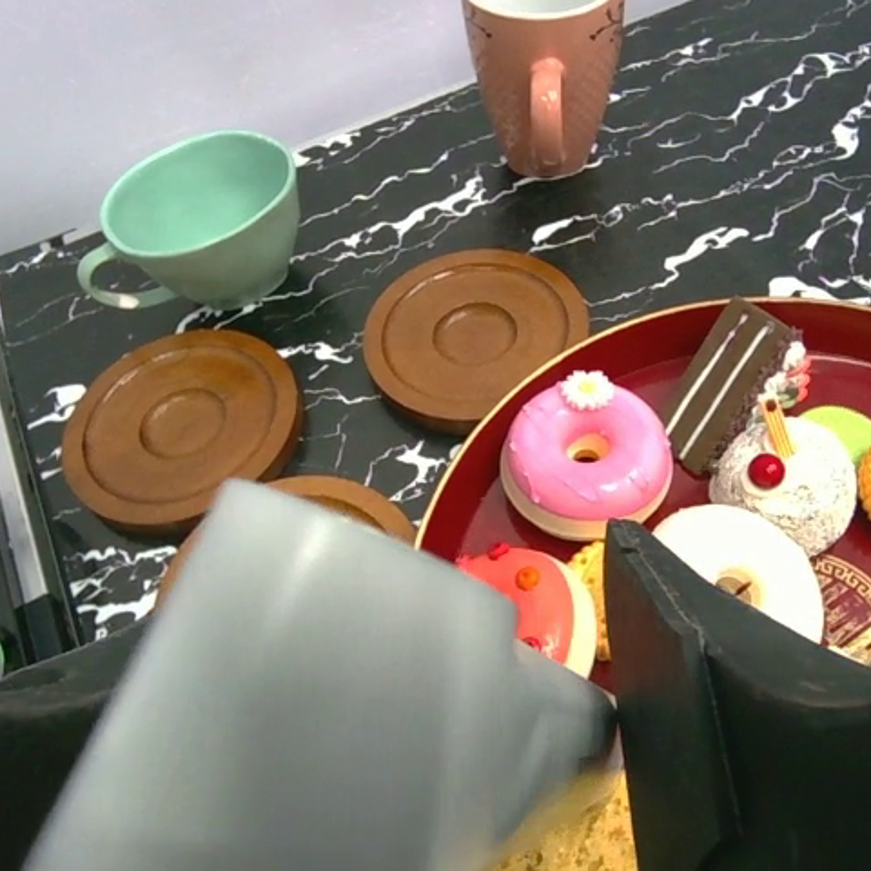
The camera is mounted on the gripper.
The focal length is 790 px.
[INFO] tool tip to the teal cup (cm): 33.6
[INFO] left or right the white doughnut @ 726,539: right
[INFO] TCP to the white doughnut @ 726,539 along tool axis (cm): 7.0
[INFO] distance camera to the brown saucer @ 479,313 (cm): 39.0
